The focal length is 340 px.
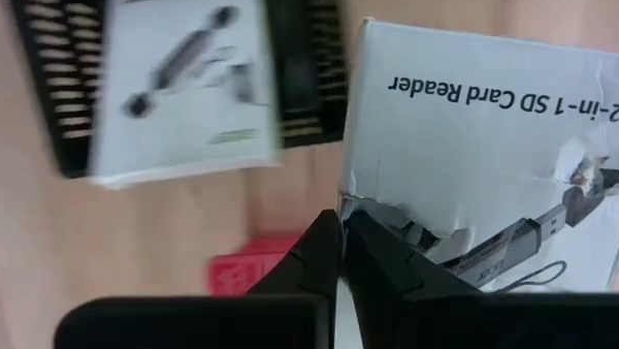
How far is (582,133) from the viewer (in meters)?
0.097

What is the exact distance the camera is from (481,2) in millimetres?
207

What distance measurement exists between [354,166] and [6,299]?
29.3 centimetres

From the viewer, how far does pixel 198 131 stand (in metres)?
0.159

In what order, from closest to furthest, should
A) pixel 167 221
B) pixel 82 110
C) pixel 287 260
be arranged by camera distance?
pixel 287 260 < pixel 82 110 < pixel 167 221

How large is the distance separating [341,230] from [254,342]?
2.28 inches

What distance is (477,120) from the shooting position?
9.7 cm

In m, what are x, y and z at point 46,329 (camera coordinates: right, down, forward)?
(-0.197, 0.116, 0.254)

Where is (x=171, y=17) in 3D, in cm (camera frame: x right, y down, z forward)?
(-7.4, -8.5, 18.0)

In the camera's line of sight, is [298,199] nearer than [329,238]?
No

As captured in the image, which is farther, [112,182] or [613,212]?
[112,182]

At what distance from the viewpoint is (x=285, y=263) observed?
7.1cm

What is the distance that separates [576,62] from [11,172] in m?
0.309

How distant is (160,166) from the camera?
155 millimetres

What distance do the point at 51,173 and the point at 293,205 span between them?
0.544ft

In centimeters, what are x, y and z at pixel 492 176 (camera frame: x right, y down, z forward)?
(5.6, 0.0, 10.0)

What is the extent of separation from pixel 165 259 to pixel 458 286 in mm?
227

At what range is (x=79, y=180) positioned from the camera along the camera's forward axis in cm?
23.0

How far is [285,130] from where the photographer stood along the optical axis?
0.174 m

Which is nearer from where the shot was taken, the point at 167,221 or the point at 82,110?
the point at 82,110

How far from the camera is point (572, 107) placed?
94 millimetres

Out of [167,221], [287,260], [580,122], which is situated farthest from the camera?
[167,221]

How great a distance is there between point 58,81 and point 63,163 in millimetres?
42
